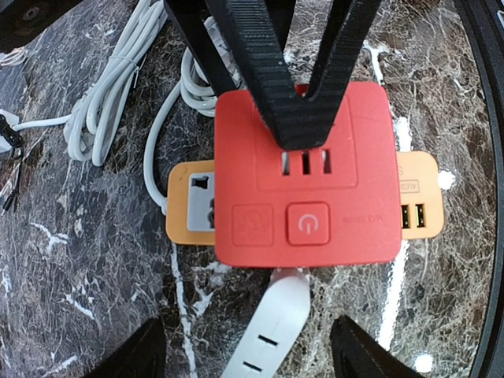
Tell me how to nudge the arm so it's aiming right at the white plug at (280, 316).
right: 0.01 m, up: 0.02 m
Can you tell how far the white plug at (280, 316) is from the camera?
approximately 0.08 m
